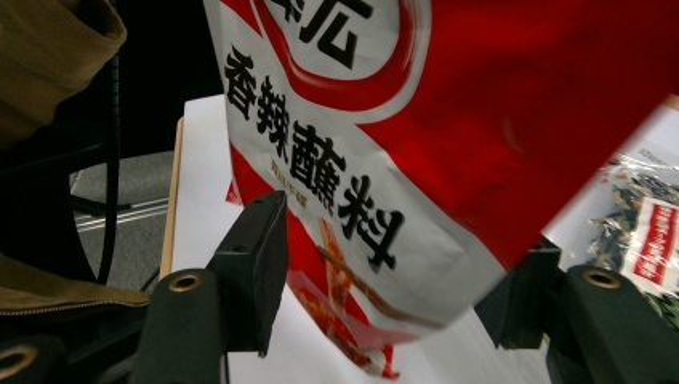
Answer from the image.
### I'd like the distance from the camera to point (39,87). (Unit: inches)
9.8 in

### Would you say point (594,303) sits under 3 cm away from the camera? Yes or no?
no

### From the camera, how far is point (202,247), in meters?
0.261 m

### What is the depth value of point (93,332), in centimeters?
29.9 cm

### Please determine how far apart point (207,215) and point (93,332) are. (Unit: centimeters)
14.6 cm

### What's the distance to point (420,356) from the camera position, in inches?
7.6 in

